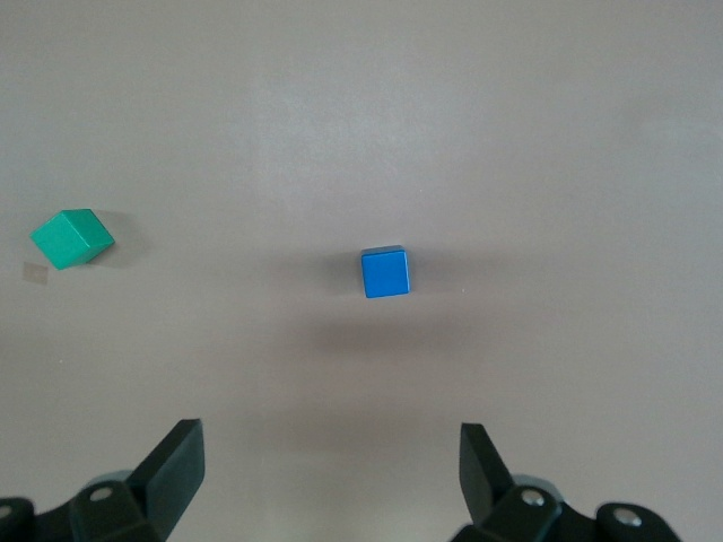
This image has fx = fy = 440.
Q: Should the end effector go left or right so it's aligned with the block at (x=73, y=236)?
1) left
2) right
A: 1) left
Q: In the wrist camera image, does the gripper need to move up or down to point straight at the block at (x=73, y=236)?
1) down
2) up
A: 2) up
Q: Along the direction of approach, how far does the block at (x=73, y=236) lie ahead of the tips?
1) 5 inches
2) 13 inches
3) 8 inches
4) 3 inches
A: 2) 13 inches
